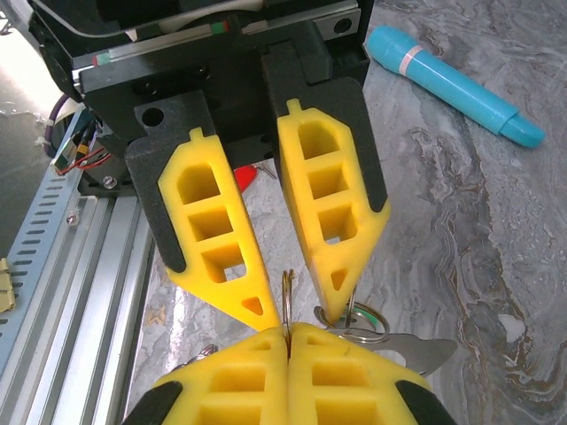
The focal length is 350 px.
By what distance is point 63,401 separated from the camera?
250 millimetres

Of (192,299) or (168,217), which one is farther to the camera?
(192,299)

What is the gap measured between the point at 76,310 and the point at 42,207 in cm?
12.9

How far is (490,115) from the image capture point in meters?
0.36

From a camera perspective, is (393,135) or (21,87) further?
(21,87)

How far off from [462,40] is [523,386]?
0.45 m

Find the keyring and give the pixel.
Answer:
(288, 297)

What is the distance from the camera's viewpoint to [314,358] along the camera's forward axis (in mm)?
72

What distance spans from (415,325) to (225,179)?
0.23m

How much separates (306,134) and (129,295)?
256 mm

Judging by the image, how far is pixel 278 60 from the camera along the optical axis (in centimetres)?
9.9

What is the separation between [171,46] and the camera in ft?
0.33

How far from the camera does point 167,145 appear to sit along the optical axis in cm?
9.7

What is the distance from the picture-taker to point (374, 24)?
522mm

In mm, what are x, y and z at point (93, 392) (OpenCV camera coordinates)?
(-141, 133, 253)

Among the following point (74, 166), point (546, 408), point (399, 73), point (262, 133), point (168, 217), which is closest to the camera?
point (168, 217)

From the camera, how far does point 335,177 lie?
0.10 metres

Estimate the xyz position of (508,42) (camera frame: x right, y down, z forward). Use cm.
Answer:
(31.3, -23.8, 47.9)
